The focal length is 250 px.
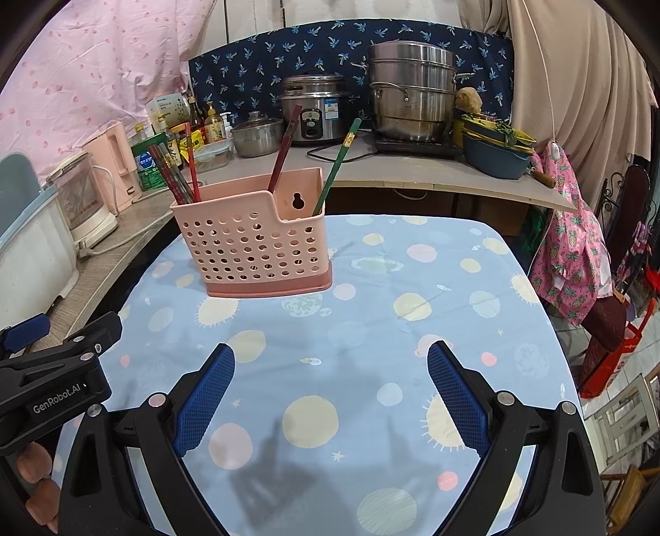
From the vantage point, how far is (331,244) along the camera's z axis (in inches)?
16.34

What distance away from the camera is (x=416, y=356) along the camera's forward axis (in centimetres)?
25.2

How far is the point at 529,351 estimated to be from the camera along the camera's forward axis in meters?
0.230

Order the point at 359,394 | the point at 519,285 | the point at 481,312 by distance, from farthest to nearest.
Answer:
1. the point at 519,285
2. the point at 481,312
3. the point at 359,394

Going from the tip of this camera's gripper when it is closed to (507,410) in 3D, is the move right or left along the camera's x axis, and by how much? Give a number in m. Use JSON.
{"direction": "right", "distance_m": 0.054}

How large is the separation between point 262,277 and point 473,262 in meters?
0.314

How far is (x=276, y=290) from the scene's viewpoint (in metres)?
0.336

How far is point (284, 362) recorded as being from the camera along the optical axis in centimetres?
26.0

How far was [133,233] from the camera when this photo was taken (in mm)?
404

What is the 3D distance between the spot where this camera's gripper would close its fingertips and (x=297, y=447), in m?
0.136

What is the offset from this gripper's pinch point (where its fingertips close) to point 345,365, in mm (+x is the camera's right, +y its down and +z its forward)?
(13, 55, 124)

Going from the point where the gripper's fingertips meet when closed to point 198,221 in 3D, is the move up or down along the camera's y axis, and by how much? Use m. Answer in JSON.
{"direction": "up", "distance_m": 0.102}

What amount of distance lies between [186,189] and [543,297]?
1057 millimetres

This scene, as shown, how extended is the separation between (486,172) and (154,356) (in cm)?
85.9

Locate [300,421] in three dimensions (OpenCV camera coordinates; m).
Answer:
(-0.029, 0.135, 0.211)

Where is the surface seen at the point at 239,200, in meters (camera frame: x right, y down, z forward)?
(-0.098, -0.081, 0.249)

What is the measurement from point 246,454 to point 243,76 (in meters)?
1.273

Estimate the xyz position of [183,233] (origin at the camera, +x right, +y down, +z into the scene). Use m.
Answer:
(-0.188, -0.055, 0.283)

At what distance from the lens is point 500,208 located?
63.3 centimetres

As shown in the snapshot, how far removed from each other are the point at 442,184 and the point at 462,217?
0.228 meters

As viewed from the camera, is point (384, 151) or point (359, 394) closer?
point (359, 394)

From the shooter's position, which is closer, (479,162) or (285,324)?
(285,324)

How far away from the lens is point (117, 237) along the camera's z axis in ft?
1.319

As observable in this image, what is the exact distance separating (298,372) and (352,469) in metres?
0.114

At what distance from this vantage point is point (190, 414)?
0.066m

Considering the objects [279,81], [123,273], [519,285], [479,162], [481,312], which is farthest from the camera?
[279,81]
